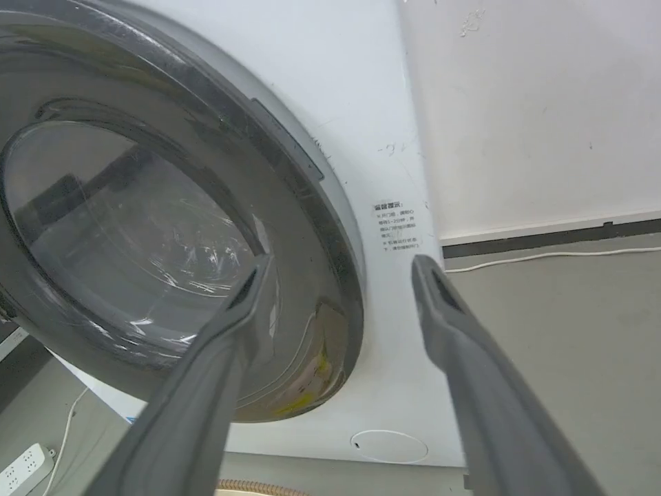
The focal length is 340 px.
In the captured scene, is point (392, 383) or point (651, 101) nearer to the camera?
point (392, 383)

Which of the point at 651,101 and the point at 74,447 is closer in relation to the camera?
the point at 651,101

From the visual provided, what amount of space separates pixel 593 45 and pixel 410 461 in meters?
0.785

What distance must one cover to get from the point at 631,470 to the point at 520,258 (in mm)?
491

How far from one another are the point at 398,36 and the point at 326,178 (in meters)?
0.096

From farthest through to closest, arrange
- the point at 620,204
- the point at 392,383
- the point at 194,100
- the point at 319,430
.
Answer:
the point at 620,204, the point at 319,430, the point at 392,383, the point at 194,100

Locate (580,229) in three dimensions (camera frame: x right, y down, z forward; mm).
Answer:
(601, -44, 798)

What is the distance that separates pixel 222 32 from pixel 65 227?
0.329 metres

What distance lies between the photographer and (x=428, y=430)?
451 mm

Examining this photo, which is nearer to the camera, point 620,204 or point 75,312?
point 75,312

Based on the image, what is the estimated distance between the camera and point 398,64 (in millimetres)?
203

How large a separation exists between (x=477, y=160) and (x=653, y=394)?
52.9cm

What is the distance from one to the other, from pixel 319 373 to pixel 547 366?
1.660ft

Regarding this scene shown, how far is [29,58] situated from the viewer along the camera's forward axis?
0.712ft

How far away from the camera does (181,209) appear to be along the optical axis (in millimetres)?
366

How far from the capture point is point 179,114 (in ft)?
0.690

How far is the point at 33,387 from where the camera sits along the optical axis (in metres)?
1.037

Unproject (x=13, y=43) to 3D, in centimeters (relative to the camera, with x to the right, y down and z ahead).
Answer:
(-20.7, -13.3, 21.0)

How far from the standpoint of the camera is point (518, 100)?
26.22 inches

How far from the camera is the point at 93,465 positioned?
2.379ft

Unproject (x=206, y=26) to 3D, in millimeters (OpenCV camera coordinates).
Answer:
(-78, -141, 211)

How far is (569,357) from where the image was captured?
613 mm

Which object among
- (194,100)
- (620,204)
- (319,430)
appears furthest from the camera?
(620,204)
